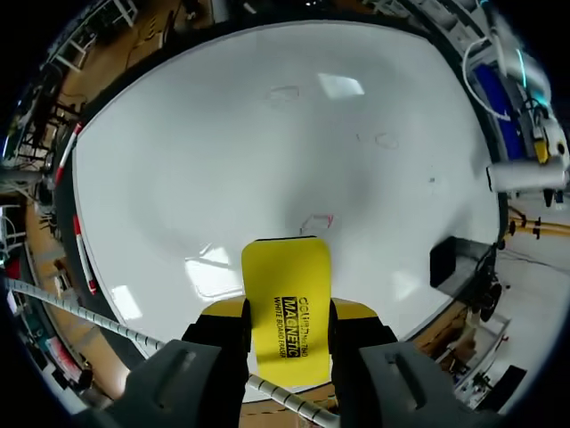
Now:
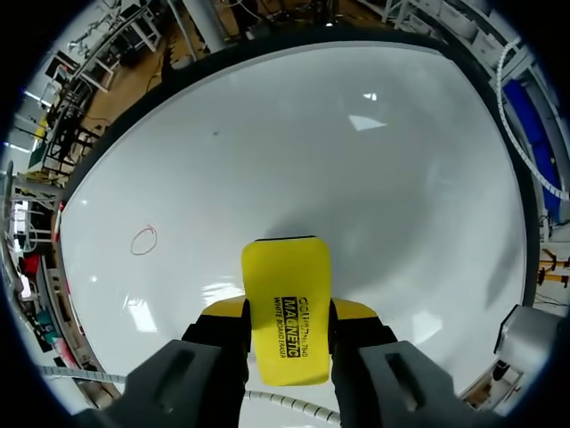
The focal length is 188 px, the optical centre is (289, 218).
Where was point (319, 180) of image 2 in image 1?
[390, 84]
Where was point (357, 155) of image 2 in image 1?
[401, 79]
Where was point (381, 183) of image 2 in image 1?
[413, 92]
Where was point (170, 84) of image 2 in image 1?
[273, 16]
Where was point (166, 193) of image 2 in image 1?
[306, 70]
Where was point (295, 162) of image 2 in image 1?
[379, 74]
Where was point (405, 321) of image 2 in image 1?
[439, 159]
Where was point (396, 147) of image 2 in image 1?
[415, 81]
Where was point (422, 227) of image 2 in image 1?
[432, 115]
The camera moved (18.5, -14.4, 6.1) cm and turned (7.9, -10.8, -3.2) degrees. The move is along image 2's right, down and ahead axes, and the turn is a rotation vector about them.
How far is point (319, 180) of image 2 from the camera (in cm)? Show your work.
In image 1: (390, 84)
Lens distortion: too large to triangulate
Estimated depth ≈ 13.8 cm
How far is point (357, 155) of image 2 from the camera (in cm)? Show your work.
In image 1: (401, 79)
Lens distortion: too large to triangulate
Estimated depth ≈ 13.7 cm
